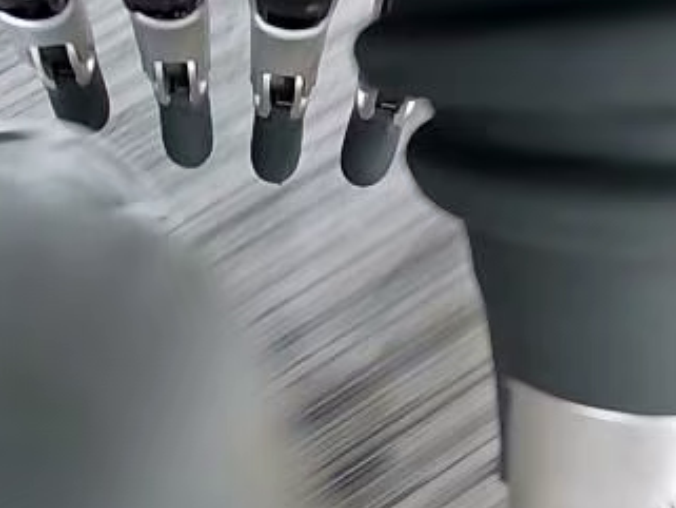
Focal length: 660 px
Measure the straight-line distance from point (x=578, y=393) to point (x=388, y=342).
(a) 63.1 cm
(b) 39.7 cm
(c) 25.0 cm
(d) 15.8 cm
(a) 63.1 cm
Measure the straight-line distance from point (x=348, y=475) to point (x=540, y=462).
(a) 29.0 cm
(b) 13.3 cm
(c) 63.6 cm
(c) 63.6 cm
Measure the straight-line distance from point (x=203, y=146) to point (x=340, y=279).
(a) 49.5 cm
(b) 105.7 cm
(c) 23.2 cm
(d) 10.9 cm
(a) 49.5 cm
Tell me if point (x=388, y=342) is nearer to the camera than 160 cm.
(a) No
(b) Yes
(b) Yes
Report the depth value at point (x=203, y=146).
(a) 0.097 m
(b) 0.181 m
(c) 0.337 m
(b) 0.181 m
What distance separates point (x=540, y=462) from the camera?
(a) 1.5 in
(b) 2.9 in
(b) 2.9 in
